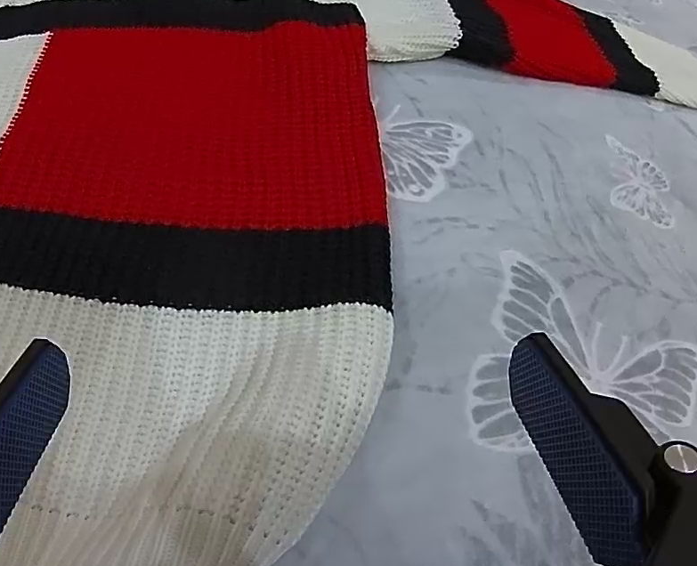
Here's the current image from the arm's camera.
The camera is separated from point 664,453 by 0.074 meters.
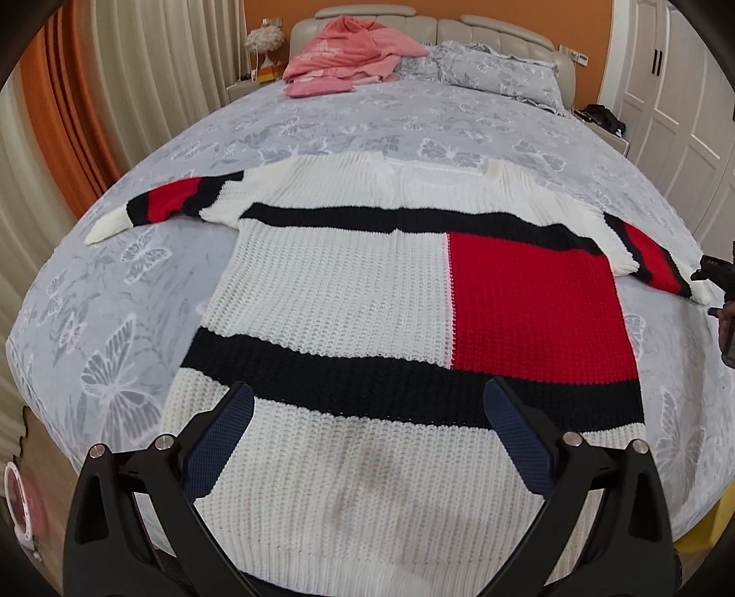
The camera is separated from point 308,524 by 0.131 meters.
